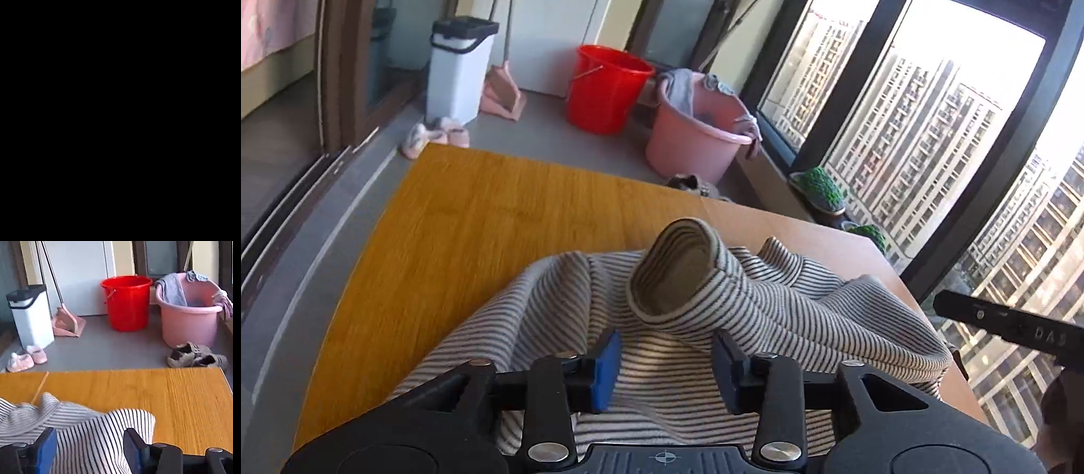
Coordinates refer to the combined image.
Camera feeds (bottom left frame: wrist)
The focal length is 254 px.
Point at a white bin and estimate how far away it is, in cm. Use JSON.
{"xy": [31, 316], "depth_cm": 146.3}
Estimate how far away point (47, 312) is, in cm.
157.8
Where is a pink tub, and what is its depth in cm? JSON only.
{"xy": [188, 316], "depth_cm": 122.9}
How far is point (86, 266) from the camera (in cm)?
175.7
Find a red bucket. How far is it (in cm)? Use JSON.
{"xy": [127, 300], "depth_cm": 153.5}
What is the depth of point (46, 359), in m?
1.465
